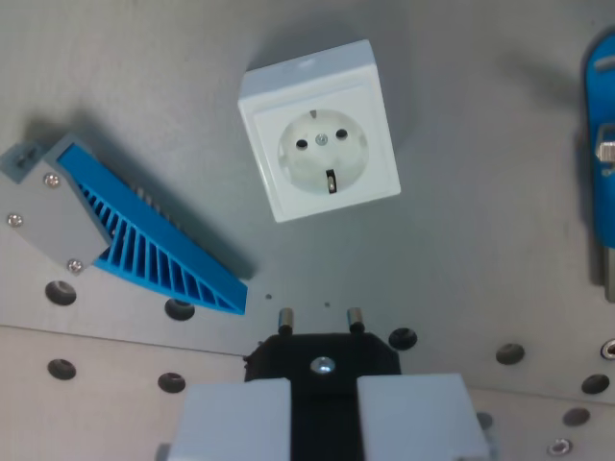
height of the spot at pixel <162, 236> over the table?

0.027 metres.

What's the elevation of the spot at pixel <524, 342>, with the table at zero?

0.000 metres.

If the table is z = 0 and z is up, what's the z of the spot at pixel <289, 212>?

0.049 metres.

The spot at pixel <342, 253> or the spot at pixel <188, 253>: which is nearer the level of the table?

The spot at pixel <342, 253>.

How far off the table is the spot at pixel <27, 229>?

0.043 metres.

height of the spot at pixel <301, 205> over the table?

0.050 metres.

